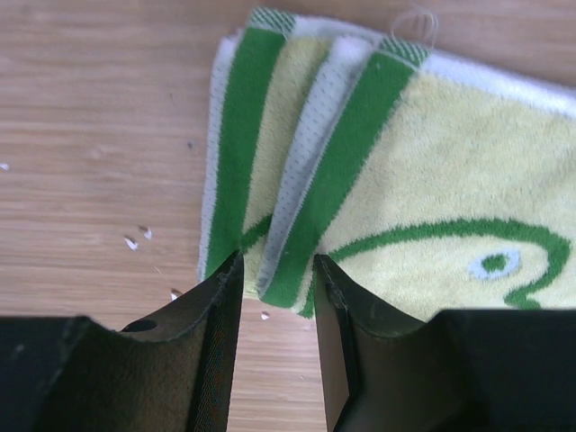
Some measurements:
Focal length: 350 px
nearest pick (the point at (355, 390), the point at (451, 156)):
point at (355, 390)
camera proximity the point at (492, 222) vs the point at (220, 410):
point at (220, 410)
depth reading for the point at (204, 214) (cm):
15
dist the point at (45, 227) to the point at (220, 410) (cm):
13
